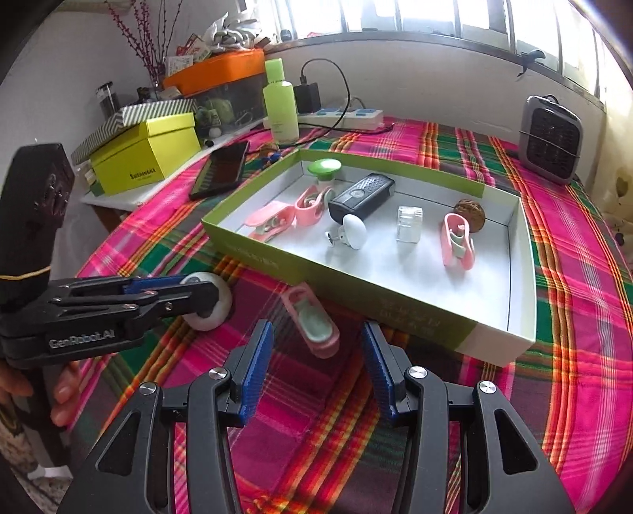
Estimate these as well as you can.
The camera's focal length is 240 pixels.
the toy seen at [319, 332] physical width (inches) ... 0.7
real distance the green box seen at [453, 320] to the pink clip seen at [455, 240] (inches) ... 3.3
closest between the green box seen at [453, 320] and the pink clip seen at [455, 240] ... green box
